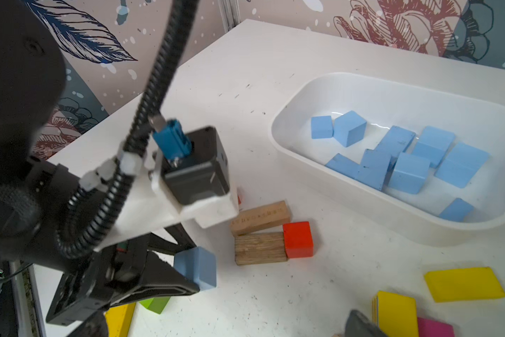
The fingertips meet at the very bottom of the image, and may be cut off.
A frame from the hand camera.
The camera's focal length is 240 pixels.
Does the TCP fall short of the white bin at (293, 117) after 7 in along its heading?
Yes.
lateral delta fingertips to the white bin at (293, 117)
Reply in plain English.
The TCP must translate sideways to align with the white bin at (293, 117), by 9.8 cm to the right.
